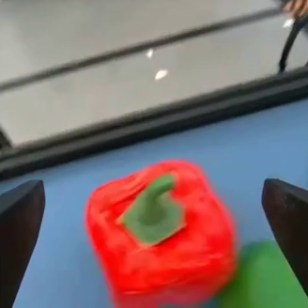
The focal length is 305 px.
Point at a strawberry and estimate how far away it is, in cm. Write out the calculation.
Pixel: (160, 231)
Endpoints: (101, 263), (230, 213)
Span in the image = √((230 - 101)² + (263 - 213)²) = 138 px
True span ≈ 6.2 cm
Distance from the camera = focal length · true span / span in the image = 305 · 6.2 / 138 = 13.7 cm
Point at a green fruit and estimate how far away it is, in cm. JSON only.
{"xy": [270, 275], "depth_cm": 14.5}
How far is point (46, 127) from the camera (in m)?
1.331
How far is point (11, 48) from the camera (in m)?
1.701
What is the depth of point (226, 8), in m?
1.634
